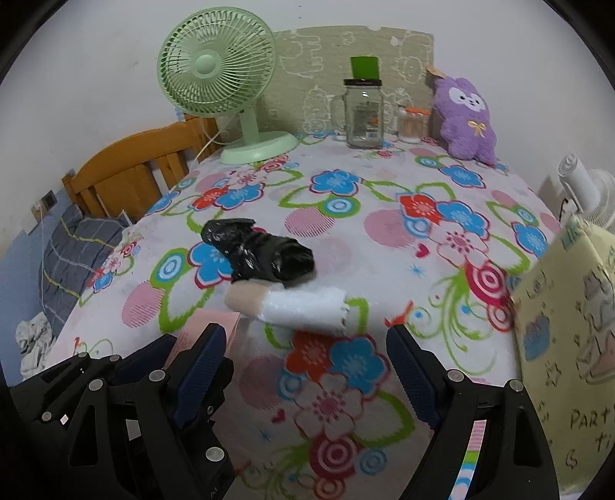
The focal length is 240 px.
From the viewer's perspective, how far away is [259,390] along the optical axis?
5.37 inches

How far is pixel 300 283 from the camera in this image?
0.646ft

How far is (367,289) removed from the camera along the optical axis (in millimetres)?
184

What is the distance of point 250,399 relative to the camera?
0.13 meters

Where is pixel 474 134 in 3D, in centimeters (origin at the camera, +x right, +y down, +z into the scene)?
(33.6, -25.7, 32.8)

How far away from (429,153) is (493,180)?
0.14 meters

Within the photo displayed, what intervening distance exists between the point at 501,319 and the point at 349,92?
421 millimetres

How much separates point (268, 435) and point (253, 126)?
1.683 feet

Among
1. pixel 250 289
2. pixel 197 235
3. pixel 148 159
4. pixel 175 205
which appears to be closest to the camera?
pixel 250 289

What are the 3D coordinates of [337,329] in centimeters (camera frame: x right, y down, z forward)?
(2.0, 4.1, 14.4)

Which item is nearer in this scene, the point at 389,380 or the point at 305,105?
the point at 389,380

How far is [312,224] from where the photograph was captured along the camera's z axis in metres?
0.25

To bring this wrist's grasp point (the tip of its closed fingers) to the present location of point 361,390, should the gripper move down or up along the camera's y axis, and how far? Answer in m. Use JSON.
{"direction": "down", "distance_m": 0.042}

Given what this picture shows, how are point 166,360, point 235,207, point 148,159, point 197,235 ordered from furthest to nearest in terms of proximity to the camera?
point 148,159 > point 235,207 > point 197,235 > point 166,360

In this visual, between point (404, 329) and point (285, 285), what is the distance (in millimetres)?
113

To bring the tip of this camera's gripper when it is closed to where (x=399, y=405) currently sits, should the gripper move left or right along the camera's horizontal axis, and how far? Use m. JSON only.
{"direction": "right", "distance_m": 0.056}

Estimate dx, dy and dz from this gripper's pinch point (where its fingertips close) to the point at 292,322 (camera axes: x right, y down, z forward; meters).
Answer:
(-0.010, 0.004, 0.030)

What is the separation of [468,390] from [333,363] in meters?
0.10

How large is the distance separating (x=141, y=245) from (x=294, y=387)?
28.2 centimetres

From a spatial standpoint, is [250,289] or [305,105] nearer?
[250,289]

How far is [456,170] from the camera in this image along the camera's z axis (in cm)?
32.9

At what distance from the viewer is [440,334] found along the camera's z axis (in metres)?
0.15

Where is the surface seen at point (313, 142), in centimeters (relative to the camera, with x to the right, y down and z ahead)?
(1.6, -26.9, 47.7)

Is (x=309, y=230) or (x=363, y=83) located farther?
(x=363, y=83)

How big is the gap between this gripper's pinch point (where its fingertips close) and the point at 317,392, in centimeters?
4.4

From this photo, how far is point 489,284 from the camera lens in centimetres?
16.6

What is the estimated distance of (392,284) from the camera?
184 mm
